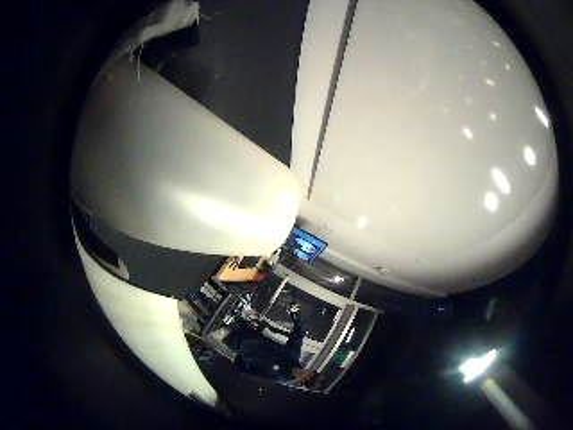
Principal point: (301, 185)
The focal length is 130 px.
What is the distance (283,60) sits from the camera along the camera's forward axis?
0.37 metres

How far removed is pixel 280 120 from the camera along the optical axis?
1.731 feet

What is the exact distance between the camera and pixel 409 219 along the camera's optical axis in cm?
67.8

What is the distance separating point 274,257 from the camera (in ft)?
5.18

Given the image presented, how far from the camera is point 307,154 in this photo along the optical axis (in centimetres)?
74.7

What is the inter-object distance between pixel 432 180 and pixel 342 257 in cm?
155.5

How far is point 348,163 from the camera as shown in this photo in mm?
652

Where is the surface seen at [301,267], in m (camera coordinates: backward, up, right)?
(-3.323, -2.374, -0.279)

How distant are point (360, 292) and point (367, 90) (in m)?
3.94

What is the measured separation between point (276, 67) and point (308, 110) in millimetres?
237

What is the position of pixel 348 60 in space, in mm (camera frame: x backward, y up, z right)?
(-357, 405, 122)

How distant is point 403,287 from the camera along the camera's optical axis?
1592mm

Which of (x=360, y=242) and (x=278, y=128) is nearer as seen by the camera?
(x=278, y=128)

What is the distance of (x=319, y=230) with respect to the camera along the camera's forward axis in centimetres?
136.1

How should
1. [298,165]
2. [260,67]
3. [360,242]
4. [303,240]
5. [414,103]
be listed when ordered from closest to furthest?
1. [260,67]
2. [414,103]
3. [298,165]
4. [360,242]
5. [303,240]

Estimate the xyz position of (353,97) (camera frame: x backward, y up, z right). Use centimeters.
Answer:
(-44.2, 30.0, 15.1)

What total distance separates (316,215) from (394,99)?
1007 millimetres

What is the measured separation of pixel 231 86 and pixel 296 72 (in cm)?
31.1

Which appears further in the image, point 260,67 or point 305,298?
point 305,298

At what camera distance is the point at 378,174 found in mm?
604

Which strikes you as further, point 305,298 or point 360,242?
point 305,298

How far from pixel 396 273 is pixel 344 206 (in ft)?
4.16

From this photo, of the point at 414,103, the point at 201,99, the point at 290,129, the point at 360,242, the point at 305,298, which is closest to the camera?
the point at 201,99
